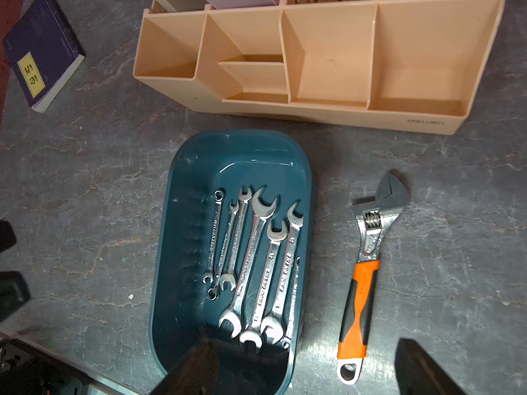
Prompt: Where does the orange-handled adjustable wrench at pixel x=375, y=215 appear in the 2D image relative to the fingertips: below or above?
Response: In the 2D image, the orange-handled adjustable wrench at pixel x=375, y=215 is above the fingertips.

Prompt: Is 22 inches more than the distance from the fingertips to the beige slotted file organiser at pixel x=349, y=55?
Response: Yes

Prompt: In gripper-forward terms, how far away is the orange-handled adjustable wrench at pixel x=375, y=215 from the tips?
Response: That'd be 7.1 inches.

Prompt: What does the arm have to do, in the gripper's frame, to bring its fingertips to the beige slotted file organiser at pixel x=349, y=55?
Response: The fingertips will meet the beige slotted file organiser at pixel x=349, y=55 after a gripper-frame move of 1.8 inches to the right, 3.8 inches up and 9.7 inches forward.

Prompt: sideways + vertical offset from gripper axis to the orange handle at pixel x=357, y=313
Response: In the end effector's frame, pointing the fingers straight at the orange handle at pixel x=357, y=313 calls for a shift of 2.1 inches to the right and 4.8 inches down.

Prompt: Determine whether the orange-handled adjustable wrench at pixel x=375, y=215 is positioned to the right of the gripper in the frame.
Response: Yes

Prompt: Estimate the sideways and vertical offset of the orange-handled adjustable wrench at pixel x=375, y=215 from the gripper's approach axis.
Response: It's 2.9 inches to the right and 1.6 inches down in the gripper's frame.

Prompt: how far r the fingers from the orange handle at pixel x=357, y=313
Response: About 7.4 inches straight-line.

